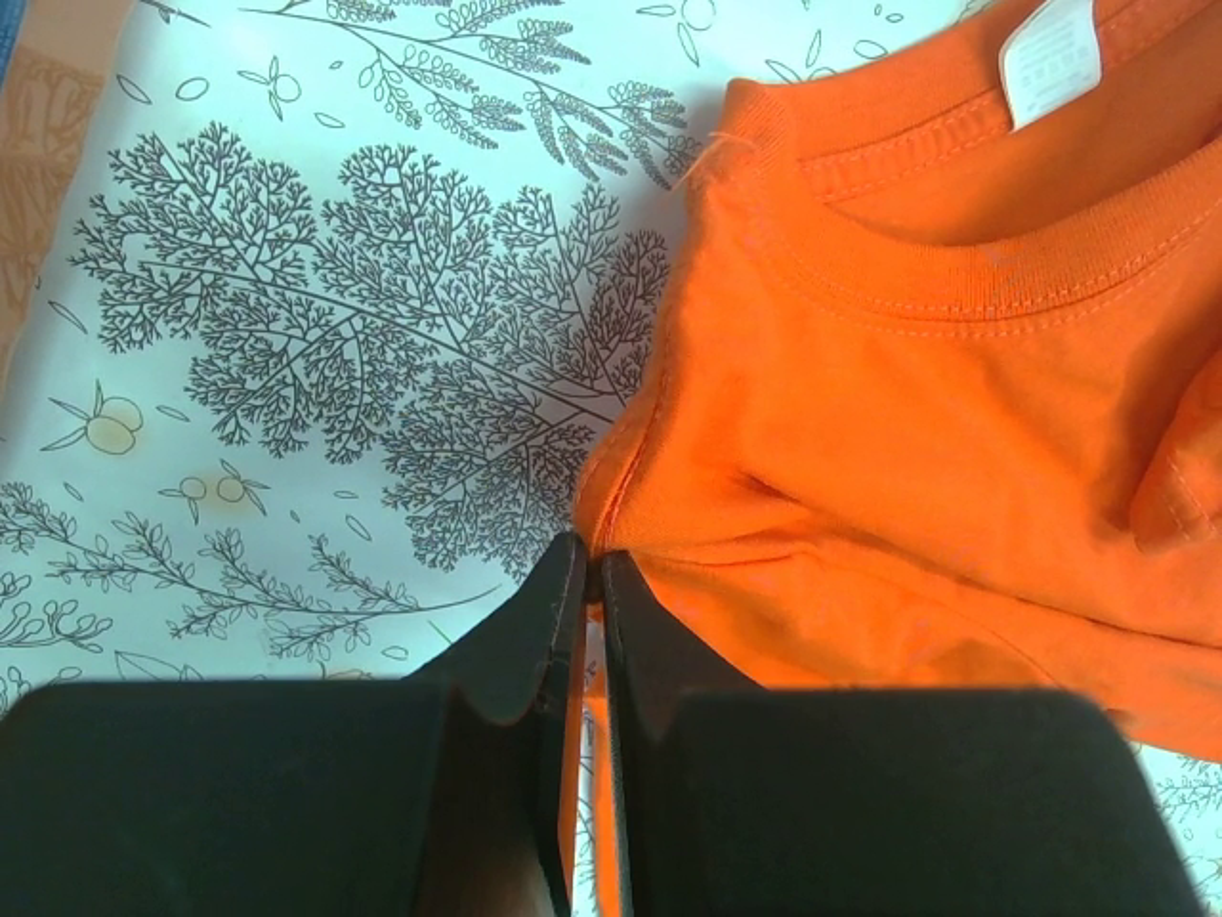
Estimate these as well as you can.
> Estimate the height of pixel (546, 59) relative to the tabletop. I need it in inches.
0.0
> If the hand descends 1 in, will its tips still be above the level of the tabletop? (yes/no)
yes
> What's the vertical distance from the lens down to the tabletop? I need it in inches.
7.6
